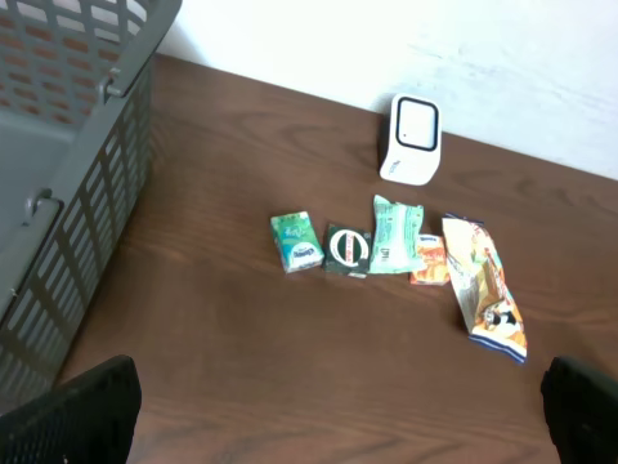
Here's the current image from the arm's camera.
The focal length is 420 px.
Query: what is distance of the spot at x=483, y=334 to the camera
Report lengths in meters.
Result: About 0.505 m
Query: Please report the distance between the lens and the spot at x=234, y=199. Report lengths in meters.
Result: About 0.595 m
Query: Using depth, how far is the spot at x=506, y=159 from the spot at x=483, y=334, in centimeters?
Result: About 41.7 cm
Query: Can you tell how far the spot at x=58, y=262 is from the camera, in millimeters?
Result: About 309 mm
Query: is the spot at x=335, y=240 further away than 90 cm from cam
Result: No
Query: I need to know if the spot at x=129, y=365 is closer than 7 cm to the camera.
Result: No
